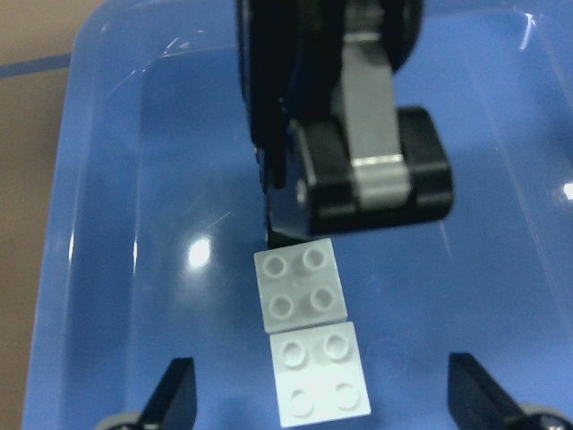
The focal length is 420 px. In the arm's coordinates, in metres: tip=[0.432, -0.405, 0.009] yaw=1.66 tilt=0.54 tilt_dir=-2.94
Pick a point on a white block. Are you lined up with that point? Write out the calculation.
White block: pixel (319, 376)
Spot straight below the gripper: (318, 365)
Gap right in the picture ≈ 0.001 m
Gap up in the picture ≈ -0.005 m
Picture right, in the arm's axes = (cos(yaw), sin(yaw)) = (cos(1.66), sin(1.66)) = (-0.089, 0.996)
Picture up, in the arm's axes = (-sin(yaw), cos(yaw)) = (-0.996, -0.089)
Move = gap right × picture right + gap up × picture up = 0.001 × (-0.089, 0.996) + (-0.005) × (-0.996, -0.089) = (0.005, 0.001) m
Target = tip + move = (0.432, -0.405) + (0.005, 0.001) = (0.437, -0.404) m
Length of the move = √(0.005² + 0.001²) = 0.005 m
Lined up (within 0.02 m)? 0.005 < 0.02, so yes
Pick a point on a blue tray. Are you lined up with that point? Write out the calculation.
Blue tray: pixel (156, 183)
Spot straight below the gripper: (318, 365)
Gap right in the picture ≈ -0.076 m
Gap up in the picture ≈ 0.089 m
Picture right, in the arm's axes = (cos(yaw), sin(yaw)) = (cos(1.66), sin(1.66)) = (-0.089, 0.996)
Picture up, in the arm's axes = (-sin(yaw), cos(yaw)) = (-0.996, -0.089)
Move = gap right × picture right + gap up × picture up = -0.076 × (-0.089, 0.996) + 0.089 × (-0.996, -0.089) = (-0.082, -0.084) m
Target = tip + move = (0.432, -0.405) + (-0.082, -0.084) = (0.350, -0.489) m
Length of the move = √((-0.082)² + (-0.084)²) = 0.117 m
Lined up (within 0.02 m)? 0.117 ≥ 0.02, so no
